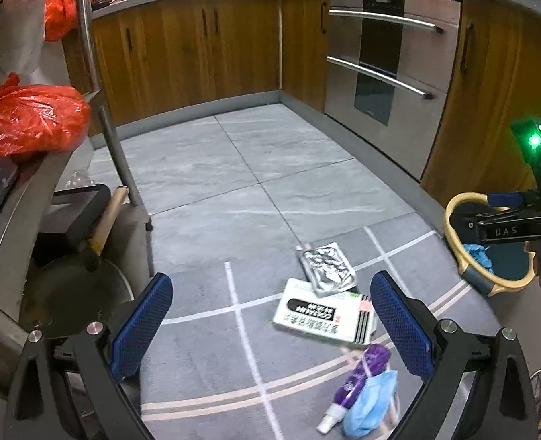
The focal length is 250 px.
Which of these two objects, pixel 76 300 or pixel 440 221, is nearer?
pixel 76 300

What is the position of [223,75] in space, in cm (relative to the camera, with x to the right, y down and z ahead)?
(-26.8, -82.0, 121.6)

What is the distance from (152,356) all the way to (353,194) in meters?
0.786

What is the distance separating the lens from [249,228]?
2.451 ft

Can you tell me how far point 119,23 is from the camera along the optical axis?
0.753 meters

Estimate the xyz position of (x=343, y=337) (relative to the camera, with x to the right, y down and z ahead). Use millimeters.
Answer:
(90, 147, 274)

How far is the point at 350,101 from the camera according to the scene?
89.5 centimetres

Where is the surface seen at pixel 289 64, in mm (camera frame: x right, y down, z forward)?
(111, -881, 1199)

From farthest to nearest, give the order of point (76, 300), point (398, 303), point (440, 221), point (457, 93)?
point (440, 221)
point (457, 93)
point (76, 300)
point (398, 303)

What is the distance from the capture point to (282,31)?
3.672 ft

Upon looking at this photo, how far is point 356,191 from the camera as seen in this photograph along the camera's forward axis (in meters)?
0.860

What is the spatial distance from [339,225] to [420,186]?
0.318 metres

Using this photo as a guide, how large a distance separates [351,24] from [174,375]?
1.114 metres

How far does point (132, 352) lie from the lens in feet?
0.224

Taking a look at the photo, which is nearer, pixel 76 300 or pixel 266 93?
pixel 76 300

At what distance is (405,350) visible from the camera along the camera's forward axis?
0.073m

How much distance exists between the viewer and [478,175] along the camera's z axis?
19.21 inches

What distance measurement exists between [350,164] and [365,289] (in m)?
0.750

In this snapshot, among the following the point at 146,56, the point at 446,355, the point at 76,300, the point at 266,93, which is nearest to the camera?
the point at 446,355

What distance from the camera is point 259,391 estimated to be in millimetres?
243

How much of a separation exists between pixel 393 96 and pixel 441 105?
197mm

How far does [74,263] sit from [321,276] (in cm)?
44.8

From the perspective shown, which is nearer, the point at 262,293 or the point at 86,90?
the point at 262,293
